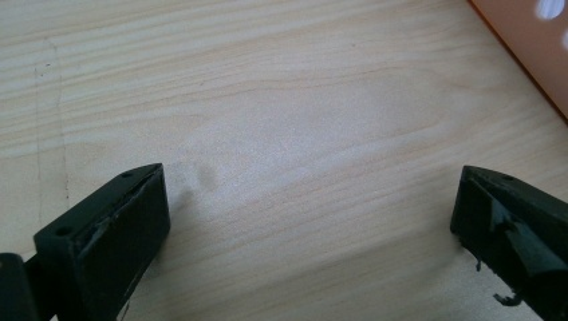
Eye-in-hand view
- Point column 520, row 92 farther than point column 232, row 269 by? Give it in inches.
- 0.9 inches
- Estimate the distance from the camera to the basket located at column 528, row 46. Give it in inches.
- 4.4 inches
- Distance from camera: which is greater, point column 42, row 224 or point column 311, row 44?
- point column 311, row 44
- In three-dimensional space, how far apart are the basket located at column 528, row 46 and point column 232, row 269? Give it in inches.
- 5.5 inches
- Checking: how far is point column 154, row 201 from point column 311, row 44? Give it in inches.
- 3.5 inches
- Give me the range from the camera to point column 94, row 122. Give it in inches.
- 4.4 inches
- Depth to point column 442, row 191, please. Give it in inches.
- 4.0 inches
